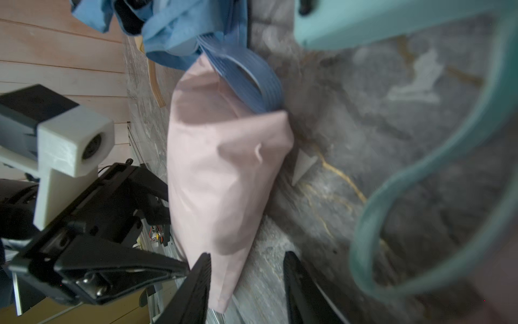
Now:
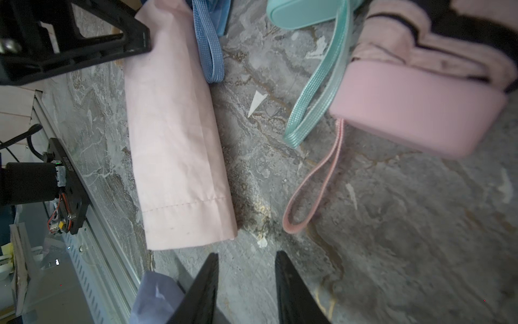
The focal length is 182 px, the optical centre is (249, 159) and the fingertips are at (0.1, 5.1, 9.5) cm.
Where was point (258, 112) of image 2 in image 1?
[307, 182]
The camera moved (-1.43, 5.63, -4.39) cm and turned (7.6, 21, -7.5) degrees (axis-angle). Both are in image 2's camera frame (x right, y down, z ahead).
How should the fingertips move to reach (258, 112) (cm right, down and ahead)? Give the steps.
Match in image 1: (307, 182)
Lens distortion: small
Corrected for the turn = (307, 182) rotated by (-7.6, -21, 7.5) degrees = (234, 209)
Shift in y = 209 - 112 = 97 px
Pixels from centre = 209 - 159 = 50 px
Depth = (focal length * move down - pixels from centre * move ahead) / shift = (182 * 5.63 - 50 * (-4.39)) / 97 = (1024.66 - (-219.5)) / 97 = 1244.16 / 97 = 12.8 cm
Right of the camera ~ 0.7 cm
Down from the camera ~ -3.1 cm
From the fingertips = (right, down, depth) - fingertips = (0.7, -3.1, 12.8) - (0.1, 5.1, 9.5) = (0.6, -8.2, 3.3) cm
Is that point where the fingertips would close? no
